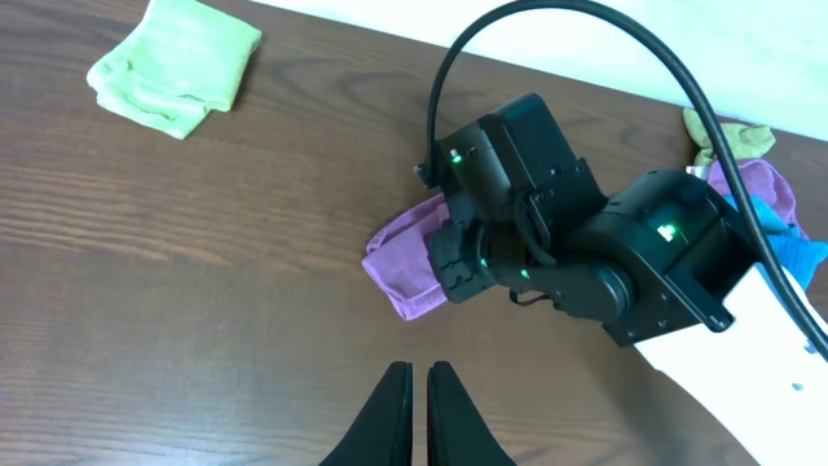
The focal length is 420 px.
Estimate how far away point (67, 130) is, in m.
0.436
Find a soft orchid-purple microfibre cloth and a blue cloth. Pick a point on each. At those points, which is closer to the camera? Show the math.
Soft orchid-purple microfibre cloth: at (395, 263), depth: about 46.6 cm
Blue cloth: at (800, 253), depth: about 59.4 cm
Compare the depths: 46.6 < 59.4
Closer: soft orchid-purple microfibre cloth
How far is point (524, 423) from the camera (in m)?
0.488
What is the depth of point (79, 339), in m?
0.387
